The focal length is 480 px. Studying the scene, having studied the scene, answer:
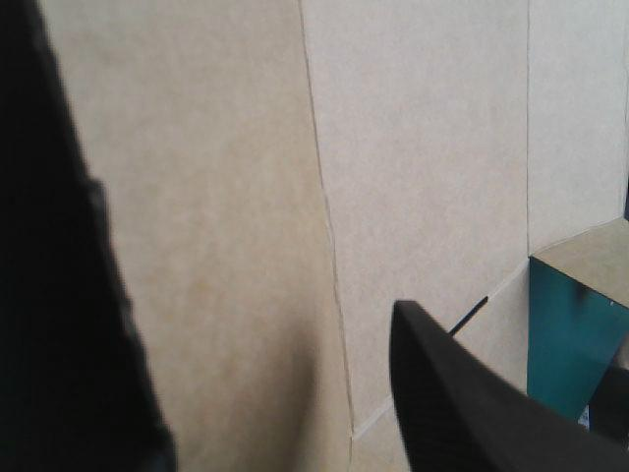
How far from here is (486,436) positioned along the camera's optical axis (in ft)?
0.213

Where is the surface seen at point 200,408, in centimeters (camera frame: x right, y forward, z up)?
(-1.8, 8.0, -3.2)

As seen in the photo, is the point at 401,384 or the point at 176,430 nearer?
the point at 176,430

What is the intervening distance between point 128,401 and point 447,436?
0.049m

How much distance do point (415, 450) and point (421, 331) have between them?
2.4cm

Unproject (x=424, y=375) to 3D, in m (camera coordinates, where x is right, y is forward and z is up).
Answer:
(0.021, 0.091, -0.030)

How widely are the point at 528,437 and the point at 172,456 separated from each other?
4.7cm

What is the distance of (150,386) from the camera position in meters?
0.069

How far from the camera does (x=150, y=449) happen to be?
6.3 cm

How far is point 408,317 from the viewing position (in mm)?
105

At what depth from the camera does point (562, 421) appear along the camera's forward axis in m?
0.069

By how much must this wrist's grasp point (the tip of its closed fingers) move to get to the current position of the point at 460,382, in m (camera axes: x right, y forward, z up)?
(0.023, -0.039, 0.003)

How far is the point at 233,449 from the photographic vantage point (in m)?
0.088

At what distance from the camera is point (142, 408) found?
2.62 inches

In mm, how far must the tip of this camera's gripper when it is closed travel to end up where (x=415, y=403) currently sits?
31

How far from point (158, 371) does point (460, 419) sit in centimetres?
4.4

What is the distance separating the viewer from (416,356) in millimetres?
95

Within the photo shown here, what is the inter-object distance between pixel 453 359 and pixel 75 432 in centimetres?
6.2

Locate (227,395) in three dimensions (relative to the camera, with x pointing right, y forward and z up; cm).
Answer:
(-1.4, 8.6, -3.2)

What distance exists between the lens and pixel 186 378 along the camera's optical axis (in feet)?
0.249

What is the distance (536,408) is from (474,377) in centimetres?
1.1
